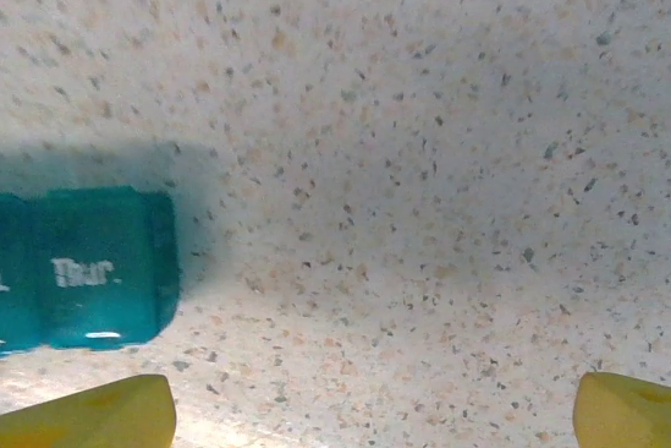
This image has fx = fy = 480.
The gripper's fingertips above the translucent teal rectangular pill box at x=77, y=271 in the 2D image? no
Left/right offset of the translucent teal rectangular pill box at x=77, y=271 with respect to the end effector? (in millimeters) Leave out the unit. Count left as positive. 74
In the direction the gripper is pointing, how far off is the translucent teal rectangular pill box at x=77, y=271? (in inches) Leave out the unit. 1.3
